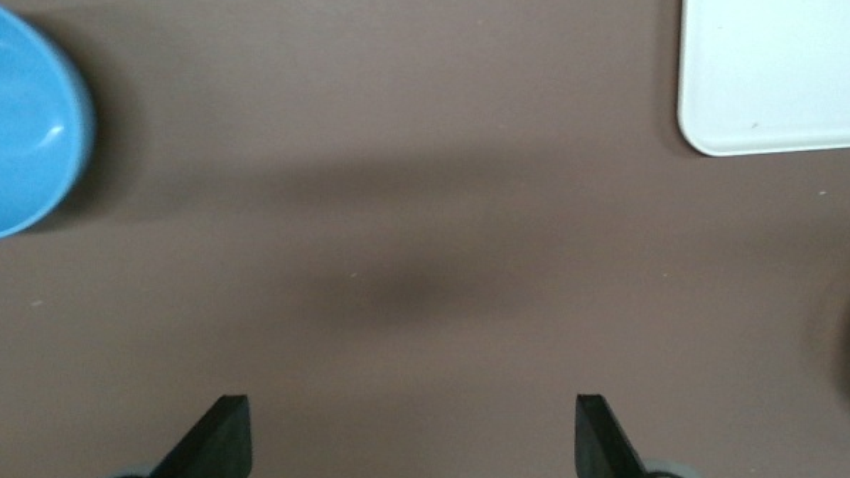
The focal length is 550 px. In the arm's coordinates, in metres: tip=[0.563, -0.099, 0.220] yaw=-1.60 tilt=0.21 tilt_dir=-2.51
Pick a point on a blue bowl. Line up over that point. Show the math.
Blue bowl: at (41, 114)
Spot straight below the gripper: (391, 209)
Offset right in the picture ≈ -0.204 m
Offset up in the picture ≈ 0.073 m
Picture right, in the arm's axes = (cos(yaw), sin(yaw)) = (cos(-1.60), sin(-1.60)) = (-0.029, -1.000)
Picture up, in the arm's axes = (-sin(yaw), cos(yaw)) = (1.000, -0.029)
Move = offset right × picture right + offset up × picture up = -0.204 × (-0.029, -1.000) + 0.073 × (1.000, -0.029) = (0.079, 0.202) m
New position = tip + move = (0.563, -0.099) + (0.079, 0.202) = (0.642, 0.103) m
Distance to move = √(0.079² + 0.202²) = 0.217 m
Lined up before the move (within 0.02 m)? 0.217 ≥ 0.02, so no
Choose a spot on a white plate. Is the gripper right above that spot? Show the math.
White plate: at (791, 6)
Spot straight below the gripper: (391, 209)
Offset right in the picture ≈ 0.288 m
Offset up in the picture ≈ 0.130 m
Picture right, in the arm's axes = (cos(yaw), sin(yaw)) = (cos(-1.60), sin(-1.60)) = (-0.029, -1.000)
Picture up, in the arm's axes = (-sin(yaw), cos(yaw)) = (1.000, -0.029)
Move = offset right × picture right + offset up × picture up = 0.288 × (-0.029, -1.000) + 0.130 × (1.000, -0.029) = (0.122, -0.292) m
New position = tip + move = (0.563, -0.099) + (0.122, -0.292) = (0.685, -0.391) m
Distance to move = √(0.122² + (-0.292)²) = 0.316 m
Lined up (within 0.02 m)? 0.316 ≥ 0.02, so no
